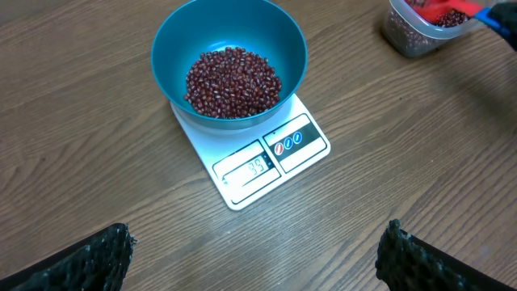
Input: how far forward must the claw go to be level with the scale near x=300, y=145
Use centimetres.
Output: That'd be 23.3 cm.
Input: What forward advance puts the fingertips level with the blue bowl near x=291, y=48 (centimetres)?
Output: 26.7 cm ahead.
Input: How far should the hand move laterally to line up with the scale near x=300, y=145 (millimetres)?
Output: It's 53 mm to the right.
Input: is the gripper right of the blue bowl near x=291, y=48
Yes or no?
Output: no
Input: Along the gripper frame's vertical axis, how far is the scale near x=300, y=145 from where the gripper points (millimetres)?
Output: It's 76 mm down in the gripper's frame.
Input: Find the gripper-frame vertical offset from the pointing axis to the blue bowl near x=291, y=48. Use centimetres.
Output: Go 3.8 cm up.
